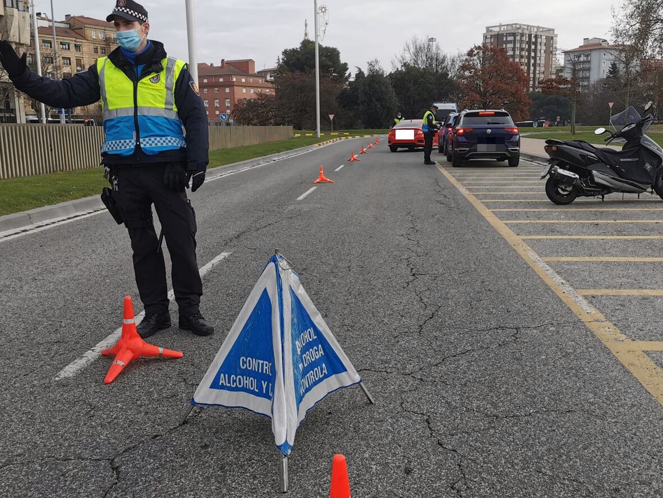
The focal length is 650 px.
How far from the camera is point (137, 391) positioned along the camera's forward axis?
12.4 feet

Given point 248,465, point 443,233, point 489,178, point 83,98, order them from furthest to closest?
point 489,178 > point 443,233 > point 83,98 > point 248,465

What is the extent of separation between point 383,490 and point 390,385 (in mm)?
1071

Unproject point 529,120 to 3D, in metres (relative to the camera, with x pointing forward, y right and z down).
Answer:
(70.08, 21.46, -13.84)

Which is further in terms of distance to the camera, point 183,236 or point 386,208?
point 386,208

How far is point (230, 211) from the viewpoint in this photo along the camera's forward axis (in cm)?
1124

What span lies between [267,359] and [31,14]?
65756 millimetres

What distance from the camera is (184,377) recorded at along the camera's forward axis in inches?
157

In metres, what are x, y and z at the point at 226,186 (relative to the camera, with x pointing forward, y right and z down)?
(15.88, -2.54, -1.53)

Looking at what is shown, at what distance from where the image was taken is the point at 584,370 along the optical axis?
154 inches

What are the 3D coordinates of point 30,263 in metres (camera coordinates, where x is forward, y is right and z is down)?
(7.22, -3.30, 0.16)

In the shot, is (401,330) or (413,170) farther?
(413,170)

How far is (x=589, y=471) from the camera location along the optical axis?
281 cm

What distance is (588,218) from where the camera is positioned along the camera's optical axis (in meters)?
9.60

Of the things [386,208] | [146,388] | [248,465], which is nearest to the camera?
[248,465]

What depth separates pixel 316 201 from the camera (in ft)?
40.4

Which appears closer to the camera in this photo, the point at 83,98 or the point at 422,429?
the point at 422,429

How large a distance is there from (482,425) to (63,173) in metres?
16.2

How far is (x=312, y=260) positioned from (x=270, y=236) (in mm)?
1685

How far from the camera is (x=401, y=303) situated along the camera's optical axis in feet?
17.8

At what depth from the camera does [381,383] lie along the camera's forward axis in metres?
3.79

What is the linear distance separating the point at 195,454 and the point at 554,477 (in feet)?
5.28

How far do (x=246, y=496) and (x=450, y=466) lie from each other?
0.90 m
